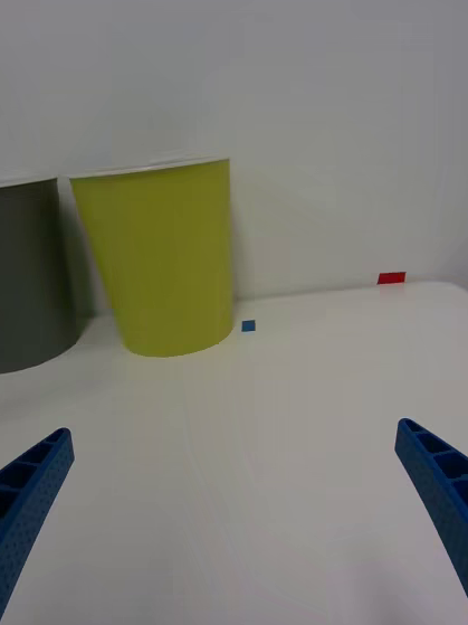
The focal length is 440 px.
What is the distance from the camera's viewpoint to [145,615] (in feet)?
0.825

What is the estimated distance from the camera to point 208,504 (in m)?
0.324

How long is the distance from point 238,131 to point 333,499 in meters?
0.494

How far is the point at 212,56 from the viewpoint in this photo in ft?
1.875

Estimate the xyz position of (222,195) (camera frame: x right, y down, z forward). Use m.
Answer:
(-0.013, -0.140, 0.524)

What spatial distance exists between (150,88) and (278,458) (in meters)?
0.500

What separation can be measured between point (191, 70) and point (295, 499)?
535 millimetres

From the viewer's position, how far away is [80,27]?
54.9 cm

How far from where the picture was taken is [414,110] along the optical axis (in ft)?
1.993

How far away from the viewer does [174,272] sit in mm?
512

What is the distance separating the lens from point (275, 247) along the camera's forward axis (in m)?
0.688

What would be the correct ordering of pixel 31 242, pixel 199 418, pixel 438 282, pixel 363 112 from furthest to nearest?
pixel 438 282, pixel 363 112, pixel 31 242, pixel 199 418

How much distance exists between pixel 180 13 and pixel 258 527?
58.9 cm

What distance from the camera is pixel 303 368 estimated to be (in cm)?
49.4

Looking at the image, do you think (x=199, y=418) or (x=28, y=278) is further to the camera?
(x=28, y=278)

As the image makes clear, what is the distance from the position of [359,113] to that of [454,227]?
237 millimetres

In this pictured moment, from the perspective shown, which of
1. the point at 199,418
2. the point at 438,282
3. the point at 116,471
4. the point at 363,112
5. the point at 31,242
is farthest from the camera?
the point at 438,282

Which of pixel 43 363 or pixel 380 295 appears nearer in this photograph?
pixel 43 363

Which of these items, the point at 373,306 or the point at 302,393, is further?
the point at 373,306

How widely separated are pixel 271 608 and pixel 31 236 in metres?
0.459

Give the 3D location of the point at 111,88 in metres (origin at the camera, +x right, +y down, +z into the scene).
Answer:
(-0.164, -0.299, 0.581)

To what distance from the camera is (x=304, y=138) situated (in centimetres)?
61.9

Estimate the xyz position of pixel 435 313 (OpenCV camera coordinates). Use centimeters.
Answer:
(27.2, 0.1, 59.0)
